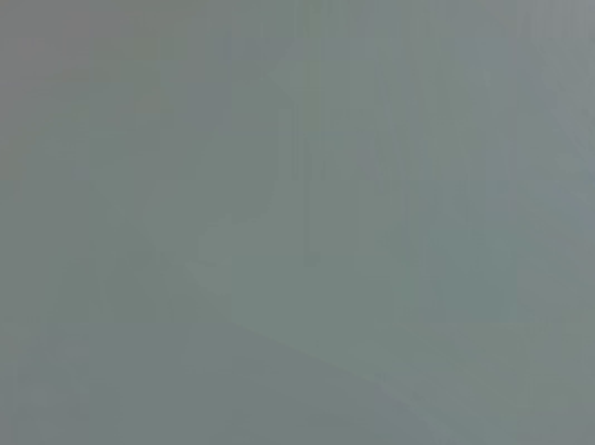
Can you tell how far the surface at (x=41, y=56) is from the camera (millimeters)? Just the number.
239

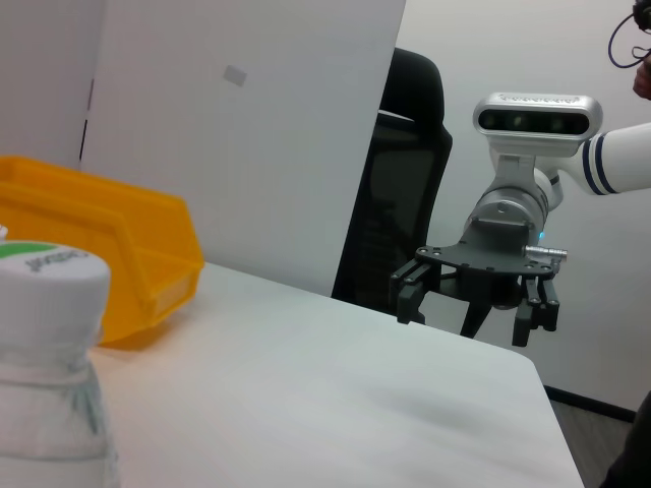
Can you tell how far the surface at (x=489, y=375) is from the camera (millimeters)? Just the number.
692

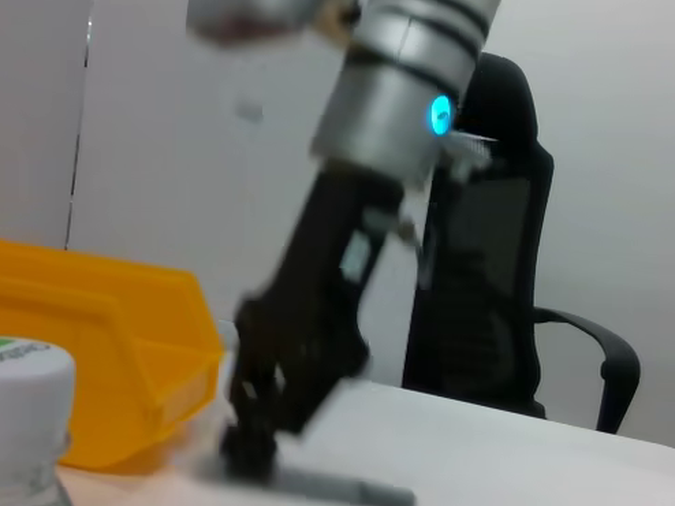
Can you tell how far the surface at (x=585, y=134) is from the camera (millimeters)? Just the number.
2457

